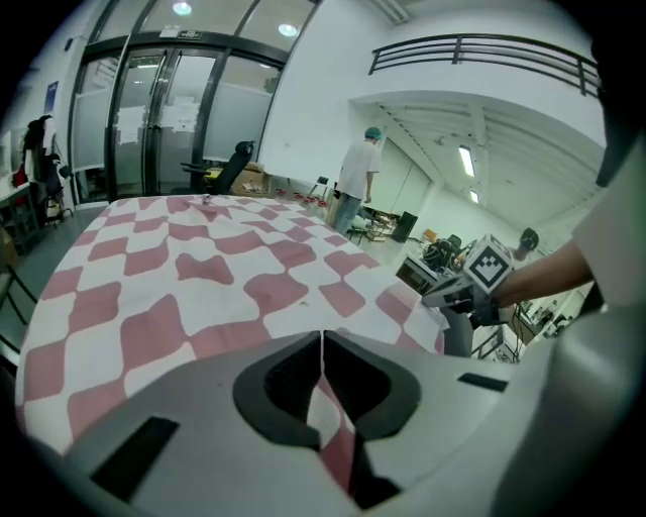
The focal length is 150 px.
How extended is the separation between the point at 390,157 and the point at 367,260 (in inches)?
161.44

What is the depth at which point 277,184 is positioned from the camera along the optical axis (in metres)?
2.030

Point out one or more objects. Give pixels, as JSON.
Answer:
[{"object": "checked hem", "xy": [325, 403]}]

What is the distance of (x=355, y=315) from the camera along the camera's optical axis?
201 millimetres

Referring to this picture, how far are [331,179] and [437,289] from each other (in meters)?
2.967

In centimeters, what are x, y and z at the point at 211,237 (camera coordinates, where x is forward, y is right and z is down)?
(25.9, -21.3, -3.8)

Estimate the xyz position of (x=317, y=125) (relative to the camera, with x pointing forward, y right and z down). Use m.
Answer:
(2.044, -0.055, -2.171)

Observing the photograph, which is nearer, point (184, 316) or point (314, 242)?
point (184, 316)

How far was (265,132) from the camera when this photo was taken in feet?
6.022

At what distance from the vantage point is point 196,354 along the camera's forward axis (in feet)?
0.319

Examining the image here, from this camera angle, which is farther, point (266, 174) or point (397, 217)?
point (397, 217)

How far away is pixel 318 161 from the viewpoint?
2.454 meters

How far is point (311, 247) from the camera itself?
0.333m

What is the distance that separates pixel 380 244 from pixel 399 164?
7.533 feet

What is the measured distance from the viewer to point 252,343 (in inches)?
5.11

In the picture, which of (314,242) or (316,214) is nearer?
(314,242)

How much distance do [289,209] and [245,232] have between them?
0.880ft

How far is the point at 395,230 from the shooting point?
485.0 centimetres
